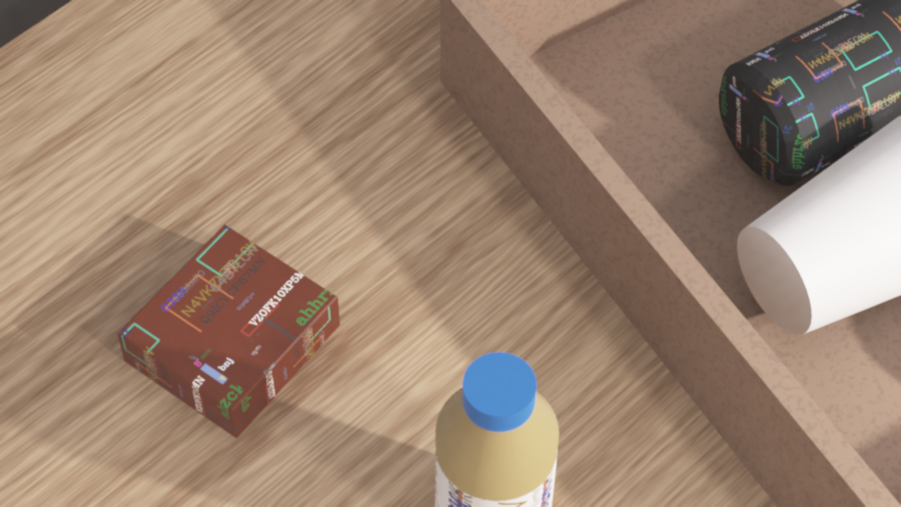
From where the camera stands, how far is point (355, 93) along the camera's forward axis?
1.05m

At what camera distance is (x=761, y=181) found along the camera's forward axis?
3.334 ft

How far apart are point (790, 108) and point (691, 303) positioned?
12.6 cm

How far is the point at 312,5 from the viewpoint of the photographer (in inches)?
42.70

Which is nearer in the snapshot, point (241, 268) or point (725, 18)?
point (241, 268)

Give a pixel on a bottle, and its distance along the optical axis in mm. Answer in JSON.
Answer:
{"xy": [496, 439], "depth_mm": 808}

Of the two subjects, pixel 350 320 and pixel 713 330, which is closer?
pixel 713 330

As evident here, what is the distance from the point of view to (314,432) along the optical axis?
0.94 m

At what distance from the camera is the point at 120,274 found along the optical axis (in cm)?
98.6

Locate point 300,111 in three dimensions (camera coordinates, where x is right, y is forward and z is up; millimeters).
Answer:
(-79, 1044, 75)

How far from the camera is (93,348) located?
3.156ft

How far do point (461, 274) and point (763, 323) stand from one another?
15.1 cm

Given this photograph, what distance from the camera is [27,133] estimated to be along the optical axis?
103.4 centimetres

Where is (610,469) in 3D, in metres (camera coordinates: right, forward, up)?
(0.075, 0.927, -0.101)

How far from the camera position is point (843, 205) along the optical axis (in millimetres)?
918

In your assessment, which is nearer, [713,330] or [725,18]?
[713,330]

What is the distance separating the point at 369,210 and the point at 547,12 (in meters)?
0.14

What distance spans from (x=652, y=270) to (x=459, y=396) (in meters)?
0.14
